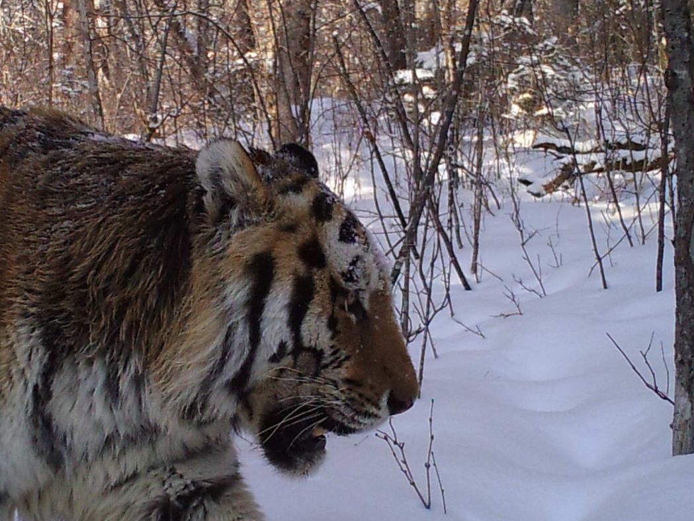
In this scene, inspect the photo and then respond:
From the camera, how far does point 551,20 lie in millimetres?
14105

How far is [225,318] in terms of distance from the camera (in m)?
2.44

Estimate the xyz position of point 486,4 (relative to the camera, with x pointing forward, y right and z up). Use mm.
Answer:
(8566, 1157, 2157)

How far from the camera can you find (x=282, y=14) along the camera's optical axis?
20.5 ft

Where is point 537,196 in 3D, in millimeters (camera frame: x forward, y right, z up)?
(9865, 1806, 613)

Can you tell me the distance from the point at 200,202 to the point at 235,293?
25cm

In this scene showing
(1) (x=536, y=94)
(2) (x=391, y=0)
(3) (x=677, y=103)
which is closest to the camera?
(3) (x=677, y=103)

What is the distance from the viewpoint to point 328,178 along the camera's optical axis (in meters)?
9.53

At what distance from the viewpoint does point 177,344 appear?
2.41m

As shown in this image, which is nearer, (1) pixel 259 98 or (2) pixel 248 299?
(2) pixel 248 299

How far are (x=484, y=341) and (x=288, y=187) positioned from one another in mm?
2821

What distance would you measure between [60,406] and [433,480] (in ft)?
4.35

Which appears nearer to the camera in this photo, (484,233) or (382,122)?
(484,233)

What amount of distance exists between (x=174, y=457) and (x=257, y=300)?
0.47 metres

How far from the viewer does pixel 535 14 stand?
1142 cm

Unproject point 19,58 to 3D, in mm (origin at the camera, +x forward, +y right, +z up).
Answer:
(8550, -2883, 1777)

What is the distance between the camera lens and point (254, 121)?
6.16m

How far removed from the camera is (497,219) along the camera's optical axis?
889cm

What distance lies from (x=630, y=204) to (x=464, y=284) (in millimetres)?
3324

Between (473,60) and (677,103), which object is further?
(473,60)

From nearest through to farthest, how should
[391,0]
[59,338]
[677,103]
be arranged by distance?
[59,338]
[677,103]
[391,0]

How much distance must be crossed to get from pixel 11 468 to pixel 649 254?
202 inches

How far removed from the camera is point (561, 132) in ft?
29.1
